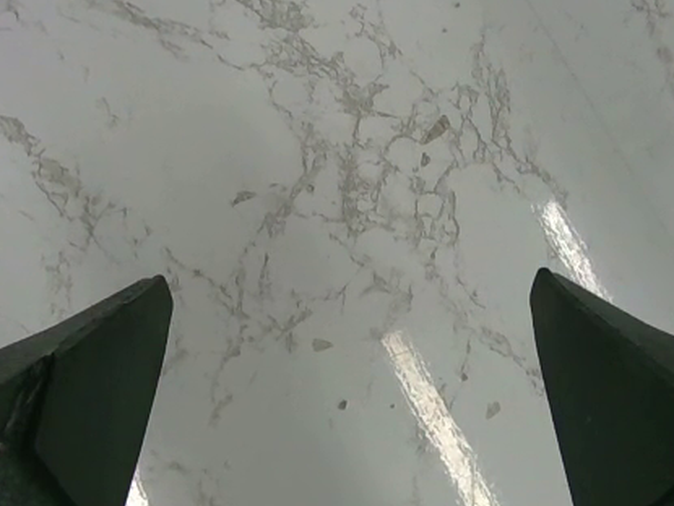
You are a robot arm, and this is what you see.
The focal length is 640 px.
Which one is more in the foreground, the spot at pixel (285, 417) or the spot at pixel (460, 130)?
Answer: the spot at pixel (285, 417)
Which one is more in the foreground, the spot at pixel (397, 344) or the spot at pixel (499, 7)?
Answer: the spot at pixel (397, 344)
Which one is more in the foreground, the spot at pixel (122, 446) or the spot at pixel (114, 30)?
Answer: the spot at pixel (122, 446)
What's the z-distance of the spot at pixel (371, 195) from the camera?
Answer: 37.1 cm
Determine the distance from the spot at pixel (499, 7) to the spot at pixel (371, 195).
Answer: 16.7 cm
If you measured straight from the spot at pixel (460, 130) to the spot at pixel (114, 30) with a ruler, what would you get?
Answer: 21.3 cm
